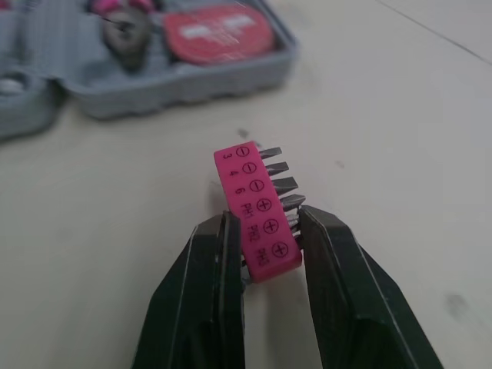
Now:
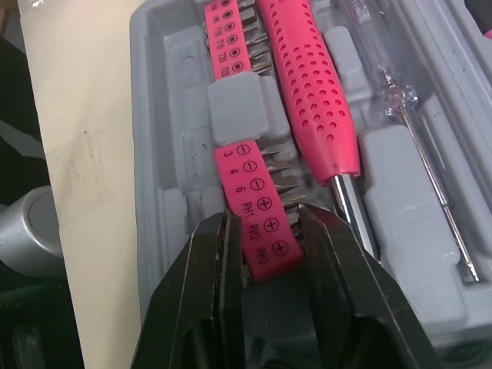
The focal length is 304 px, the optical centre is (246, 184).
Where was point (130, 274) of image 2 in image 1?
out of view
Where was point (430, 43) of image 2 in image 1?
out of view
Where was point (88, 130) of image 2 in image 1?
out of view
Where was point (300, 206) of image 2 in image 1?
on the gripper
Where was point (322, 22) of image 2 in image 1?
out of view
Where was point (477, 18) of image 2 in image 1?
out of view
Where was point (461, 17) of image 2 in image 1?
out of view
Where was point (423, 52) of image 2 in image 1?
out of view
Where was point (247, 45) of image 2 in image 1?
out of view
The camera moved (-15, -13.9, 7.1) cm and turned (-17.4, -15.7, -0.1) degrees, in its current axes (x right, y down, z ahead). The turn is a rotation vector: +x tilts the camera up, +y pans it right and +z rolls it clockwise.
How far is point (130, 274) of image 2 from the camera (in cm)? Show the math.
Match in image 1: out of view, so can't triangulate
Depth ≈ 12.6 cm
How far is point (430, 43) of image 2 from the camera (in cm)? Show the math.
Match in image 1: out of view, so can't triangulate
Depth ≈ 10.6 cm
